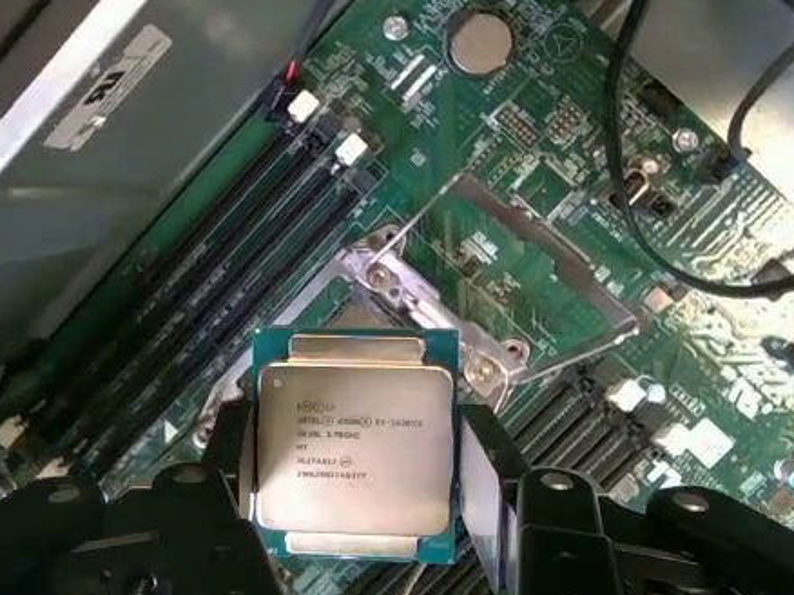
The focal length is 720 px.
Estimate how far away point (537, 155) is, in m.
0.24
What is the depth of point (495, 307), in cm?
24.1
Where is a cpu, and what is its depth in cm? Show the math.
Location: (354, 441)
Edges: (354, 332), (354, 555)
Size in the image = 555 - 332 = 223 px
True size: about 4.4 cm
Distance from the camera = focal length * true size / size in the image = 720 * 4.4 / 223 = 14.2 cm
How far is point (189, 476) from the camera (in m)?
0.10
